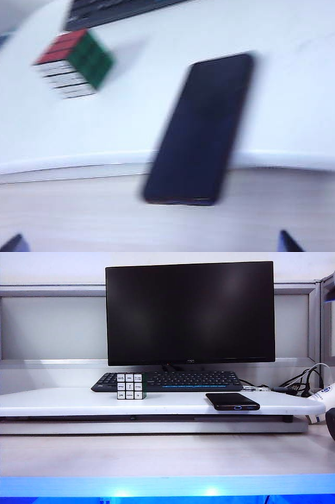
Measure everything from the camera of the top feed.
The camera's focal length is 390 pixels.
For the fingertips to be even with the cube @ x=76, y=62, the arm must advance 0.330 metres.
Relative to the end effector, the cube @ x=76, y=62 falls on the left.
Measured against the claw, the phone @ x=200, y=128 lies right.
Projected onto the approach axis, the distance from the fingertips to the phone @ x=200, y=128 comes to 0.192 metres.
